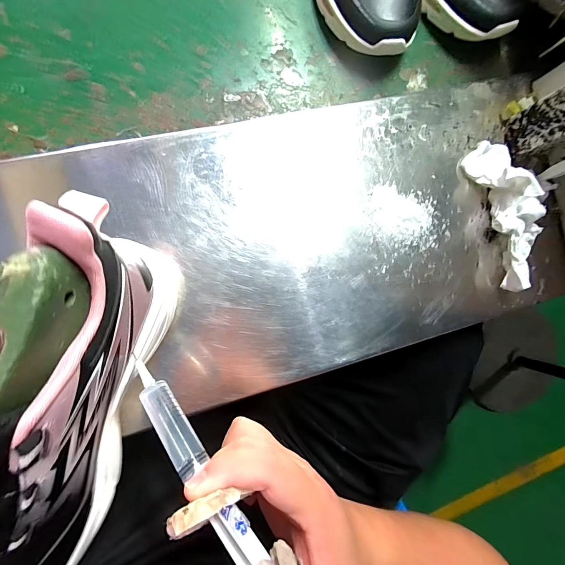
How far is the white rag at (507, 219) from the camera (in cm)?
28.5
